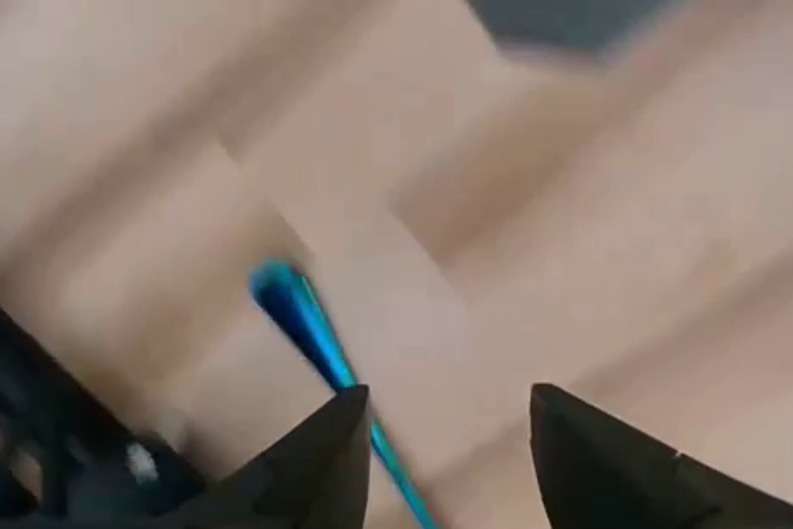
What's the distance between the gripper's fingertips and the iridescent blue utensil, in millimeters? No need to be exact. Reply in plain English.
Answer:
107 mm, roughly.
